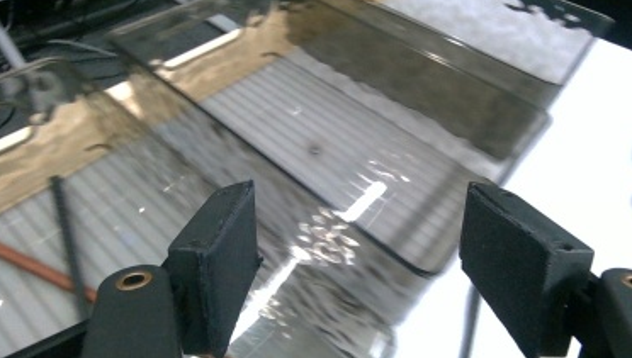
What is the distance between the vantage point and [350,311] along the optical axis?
15.8cm

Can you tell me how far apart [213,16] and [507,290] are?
308mm

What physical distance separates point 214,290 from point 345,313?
0.343 feet

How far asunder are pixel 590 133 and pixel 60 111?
1.431 feet

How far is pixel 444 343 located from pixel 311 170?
150 mm

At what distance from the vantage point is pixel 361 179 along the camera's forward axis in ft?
0.931

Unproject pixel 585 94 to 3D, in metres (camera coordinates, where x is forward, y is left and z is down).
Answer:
(0.369, -0.278, -0.088)

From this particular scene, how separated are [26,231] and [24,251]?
0.015m

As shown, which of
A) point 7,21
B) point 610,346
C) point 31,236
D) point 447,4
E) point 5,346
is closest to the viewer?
point 610,346

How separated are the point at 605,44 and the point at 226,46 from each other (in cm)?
44.2

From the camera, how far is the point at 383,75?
322 millimetres

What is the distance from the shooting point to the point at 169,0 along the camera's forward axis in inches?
68.63

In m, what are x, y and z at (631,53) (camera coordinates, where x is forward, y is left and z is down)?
(0.423, -0.373, -0.149)

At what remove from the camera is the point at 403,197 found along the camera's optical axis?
275mm

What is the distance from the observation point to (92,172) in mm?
273

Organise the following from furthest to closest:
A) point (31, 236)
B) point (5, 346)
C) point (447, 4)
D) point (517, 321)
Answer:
point (447, 4), point (31, 236), point (5, 346), point (517, 321)

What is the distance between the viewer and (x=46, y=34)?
59.73 inches

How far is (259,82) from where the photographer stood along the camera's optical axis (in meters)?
0.350

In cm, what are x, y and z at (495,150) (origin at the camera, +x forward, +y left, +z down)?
(29.3, -14.5, -2.3)

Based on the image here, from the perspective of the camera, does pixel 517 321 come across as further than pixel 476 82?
No

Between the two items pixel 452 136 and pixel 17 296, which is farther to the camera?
pixel 452 136

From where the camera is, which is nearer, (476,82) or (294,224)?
(294,224)

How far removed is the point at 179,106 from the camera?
230 millimetres
